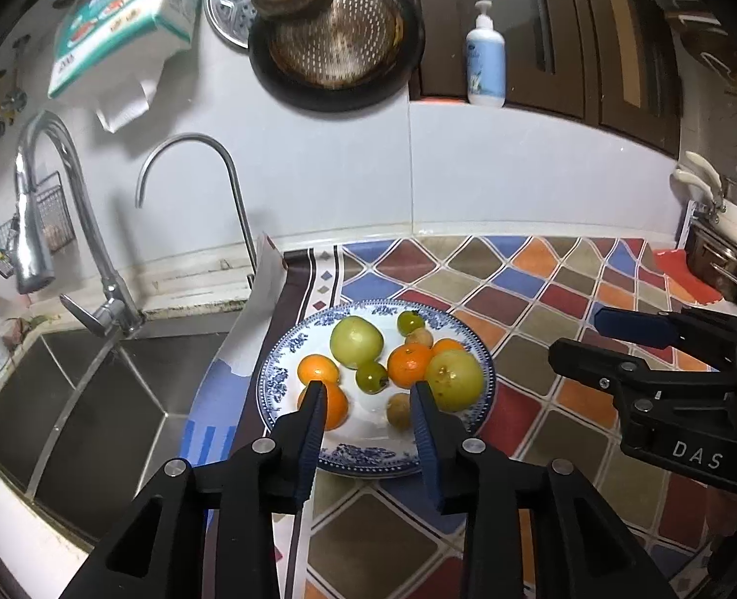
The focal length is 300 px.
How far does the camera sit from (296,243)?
456mm

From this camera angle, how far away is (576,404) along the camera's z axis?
221mm

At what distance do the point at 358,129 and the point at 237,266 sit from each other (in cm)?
28.1

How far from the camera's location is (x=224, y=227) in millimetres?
434

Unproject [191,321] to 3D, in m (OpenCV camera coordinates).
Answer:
(-0.274, 0.032, 0.412)

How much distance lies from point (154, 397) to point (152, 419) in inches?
1.64

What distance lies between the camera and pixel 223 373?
0.291 metres

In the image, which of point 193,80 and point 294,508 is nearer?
point 294,508

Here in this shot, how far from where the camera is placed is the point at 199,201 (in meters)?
0.407

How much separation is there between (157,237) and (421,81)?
1.682 ft

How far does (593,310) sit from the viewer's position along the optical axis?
0.334m

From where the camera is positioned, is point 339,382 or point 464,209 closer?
point 339,382

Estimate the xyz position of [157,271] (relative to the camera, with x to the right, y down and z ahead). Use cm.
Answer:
(-38.5, -5.6, 45.6)

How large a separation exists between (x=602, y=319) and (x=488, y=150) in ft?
1.124

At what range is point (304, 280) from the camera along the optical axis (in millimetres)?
441

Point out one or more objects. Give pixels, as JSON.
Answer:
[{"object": "sink", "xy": [101, 387]}]

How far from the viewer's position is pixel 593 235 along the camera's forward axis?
1.466ft
